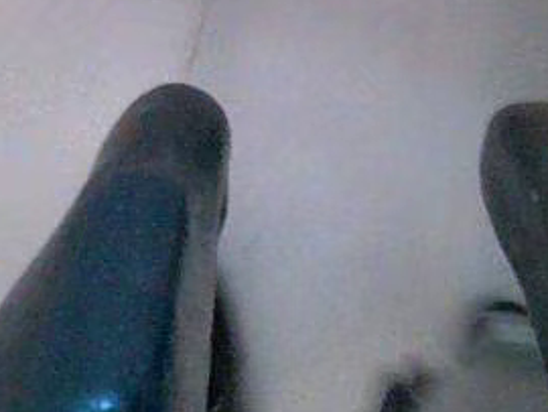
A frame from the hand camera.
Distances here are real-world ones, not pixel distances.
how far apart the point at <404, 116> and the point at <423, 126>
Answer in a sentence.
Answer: That's roughly 16 mm.
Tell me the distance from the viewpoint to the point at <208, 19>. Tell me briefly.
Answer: Depth: 639 mm.
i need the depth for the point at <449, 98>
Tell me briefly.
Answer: Depth: 618 mm.
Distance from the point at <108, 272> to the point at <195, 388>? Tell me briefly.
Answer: Straight line: 15 mm.
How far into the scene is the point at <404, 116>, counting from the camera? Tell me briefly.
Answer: 623 mm.
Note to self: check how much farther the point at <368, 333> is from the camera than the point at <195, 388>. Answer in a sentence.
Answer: The gap is 555 mm.
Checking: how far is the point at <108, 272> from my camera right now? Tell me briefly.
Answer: 62 mm, roughly.
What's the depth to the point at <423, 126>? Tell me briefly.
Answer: 622 mm from the camera.
